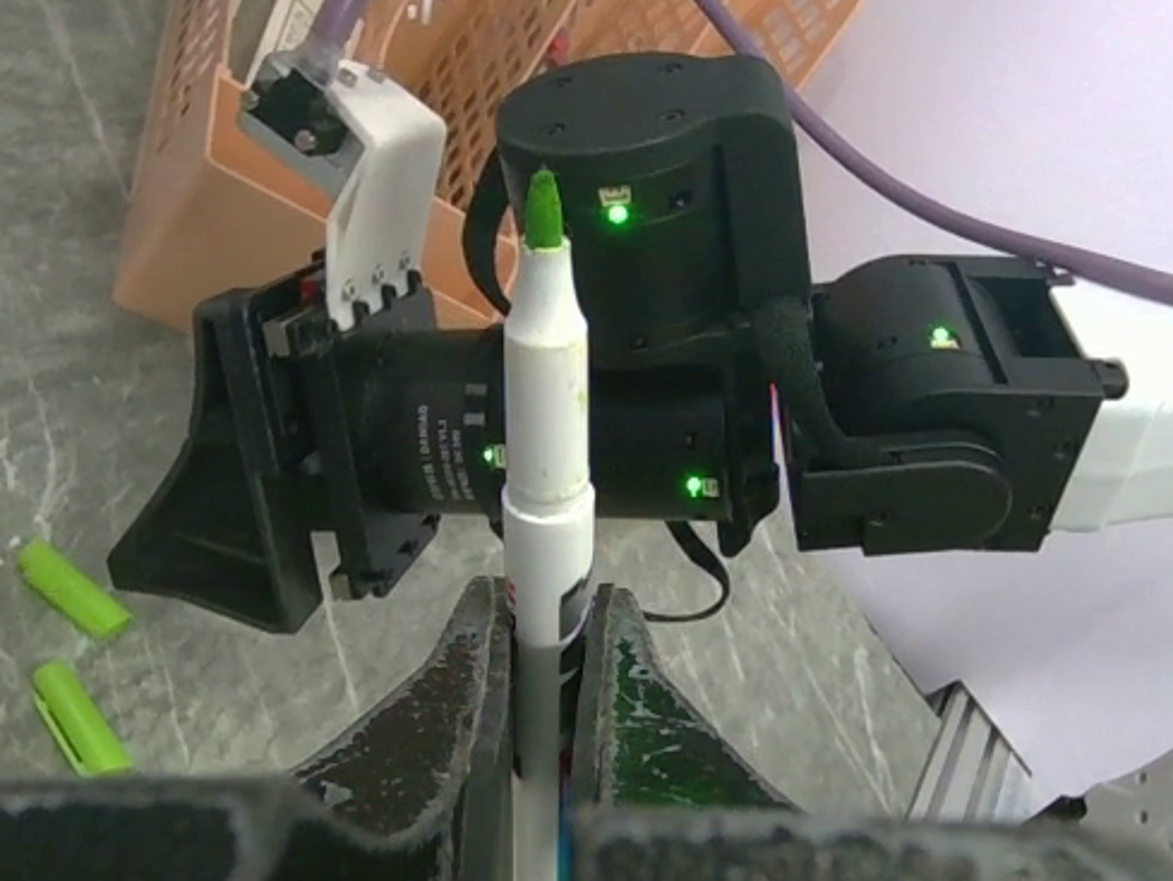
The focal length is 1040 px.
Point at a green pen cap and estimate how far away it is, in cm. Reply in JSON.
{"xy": [49, 572], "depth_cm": 35.0}
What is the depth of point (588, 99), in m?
0.239
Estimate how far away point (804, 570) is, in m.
0.755
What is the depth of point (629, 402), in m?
0.265
